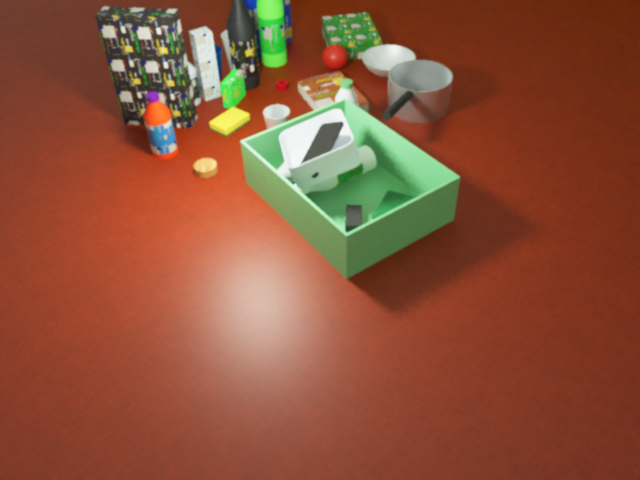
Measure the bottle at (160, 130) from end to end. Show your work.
True span: about 17.4 cm
Edge pixels: (151, 92), (167, 158)
Span in the image = sqrt((167 - 151)^2 + (158 - 92)^2) = 68 px
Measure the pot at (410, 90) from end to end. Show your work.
True span: about 16.2 cm
Edge pixels: (388, 87), (449, 96)
Span in the image = sqrt((449 - 388)^2 + (96 - 87)^2) = 62 px
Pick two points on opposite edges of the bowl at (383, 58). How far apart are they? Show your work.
True span: about 12.4 cm
Edge pixels: (368, 68), (402, 47)
Span in the image = sqrt((402 - 368)^2 + (68 - 47)^2) = 40 px
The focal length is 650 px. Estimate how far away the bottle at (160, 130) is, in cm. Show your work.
Distance = focal length * true span / span in the image = 650 * 17.4 / 68 = 166.3 cm
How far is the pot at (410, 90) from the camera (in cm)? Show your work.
Distance = focal length * true span / span in the image = 650 * 16.2 / 62 = 169.8 cm
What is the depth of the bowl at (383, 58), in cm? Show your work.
Distance = focal length * true span / span in the image = 650 * 12.4 / 40 = 201.5 cm
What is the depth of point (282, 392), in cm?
113.1
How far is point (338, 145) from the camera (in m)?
1.49
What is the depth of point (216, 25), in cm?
219.7
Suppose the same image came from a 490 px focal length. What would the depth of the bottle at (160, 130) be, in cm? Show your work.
Distance = focal length * true span / span in the image = 490 * 17.4 / 68 = 125.4 cm
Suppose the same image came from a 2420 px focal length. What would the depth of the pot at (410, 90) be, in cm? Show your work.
Distance = focal length * true span / span in the image = 2420 * 16.2 / 62 = 632.3 cm
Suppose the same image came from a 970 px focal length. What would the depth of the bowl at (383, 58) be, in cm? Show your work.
Distance = focal length * true span / span in the image = 970 * 12.4 / 40 = 300.7 cm
